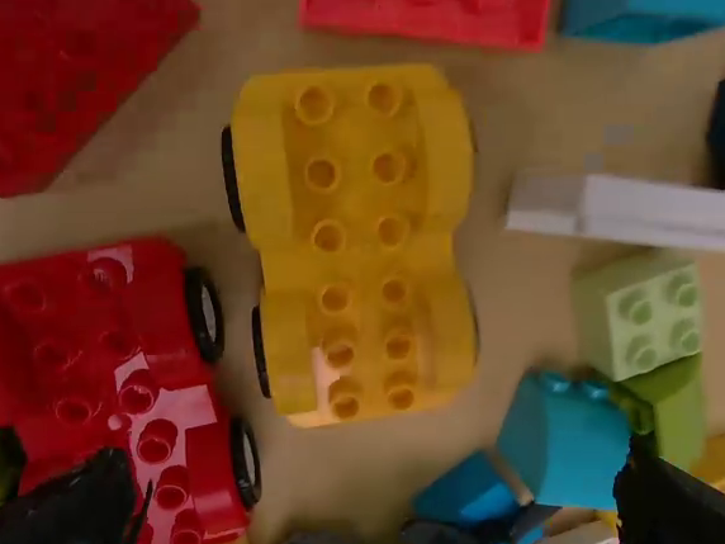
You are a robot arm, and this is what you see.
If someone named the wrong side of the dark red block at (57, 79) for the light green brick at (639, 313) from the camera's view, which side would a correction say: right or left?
right
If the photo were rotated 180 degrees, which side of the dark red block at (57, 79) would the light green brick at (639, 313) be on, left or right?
left
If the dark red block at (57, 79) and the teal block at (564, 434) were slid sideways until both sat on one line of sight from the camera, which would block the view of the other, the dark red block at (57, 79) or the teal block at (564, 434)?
the dark red block
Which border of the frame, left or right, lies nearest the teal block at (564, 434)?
right
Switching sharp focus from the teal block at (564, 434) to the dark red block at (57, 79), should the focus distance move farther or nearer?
nearer
